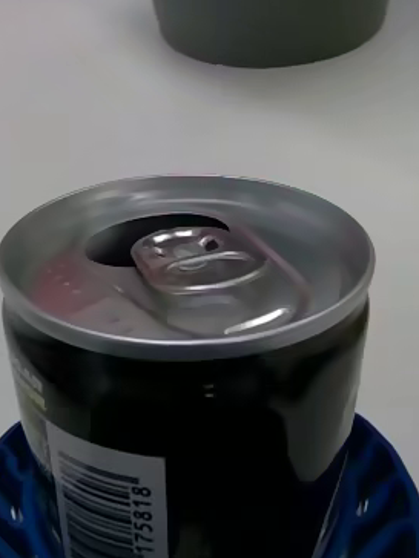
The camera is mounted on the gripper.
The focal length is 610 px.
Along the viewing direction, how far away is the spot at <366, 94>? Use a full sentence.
The distance from the camera to the spot at <366, 94> is 33.1 centimeters.
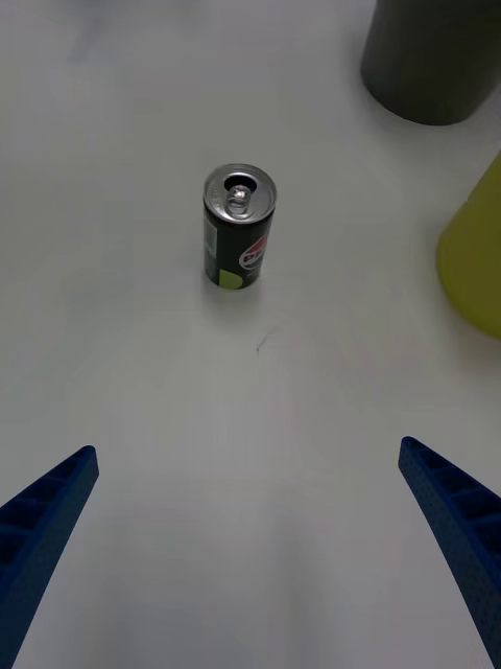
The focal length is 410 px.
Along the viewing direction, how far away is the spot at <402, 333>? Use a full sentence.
The distance from the camera to the spot at <402, 333> is 37.6 centimeters.
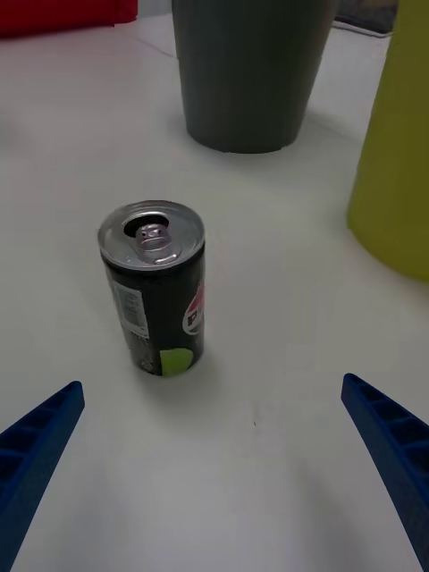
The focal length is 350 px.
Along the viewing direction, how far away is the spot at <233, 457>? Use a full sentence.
The distance from the camera to the spot at <233, 457> is 19.9 centimeters.
